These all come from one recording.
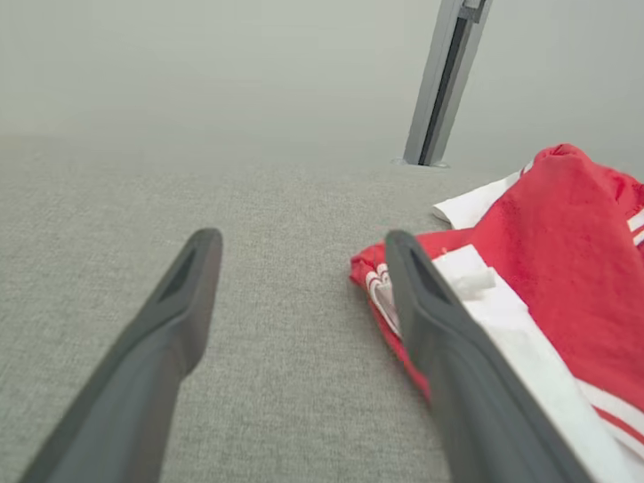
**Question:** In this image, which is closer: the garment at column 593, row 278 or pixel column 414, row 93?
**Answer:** The garment at column 593, row 278.

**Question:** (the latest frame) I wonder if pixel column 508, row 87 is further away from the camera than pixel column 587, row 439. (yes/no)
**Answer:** Yes.

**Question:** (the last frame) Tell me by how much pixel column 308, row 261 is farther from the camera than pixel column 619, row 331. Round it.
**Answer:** 8 cm.

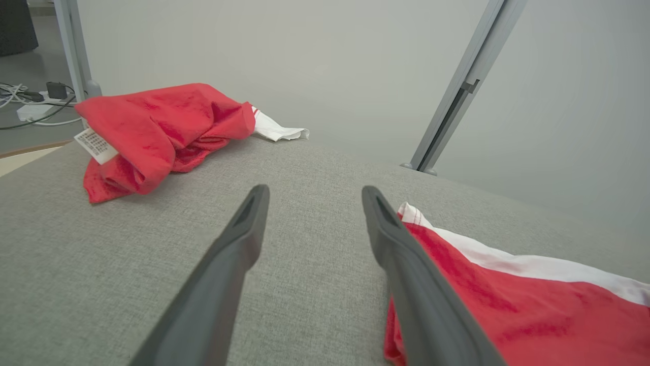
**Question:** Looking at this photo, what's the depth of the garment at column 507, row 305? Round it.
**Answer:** 20 cm.

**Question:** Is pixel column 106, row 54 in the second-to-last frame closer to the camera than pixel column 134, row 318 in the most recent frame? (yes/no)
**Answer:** No.

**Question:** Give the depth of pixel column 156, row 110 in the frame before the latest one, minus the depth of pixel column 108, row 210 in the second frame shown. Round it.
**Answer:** 47 cm.

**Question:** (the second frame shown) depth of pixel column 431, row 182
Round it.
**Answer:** 40 cm.

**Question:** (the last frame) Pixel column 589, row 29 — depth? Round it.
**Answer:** 51 cm.

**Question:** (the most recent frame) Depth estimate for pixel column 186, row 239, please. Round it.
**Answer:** 21 cm.

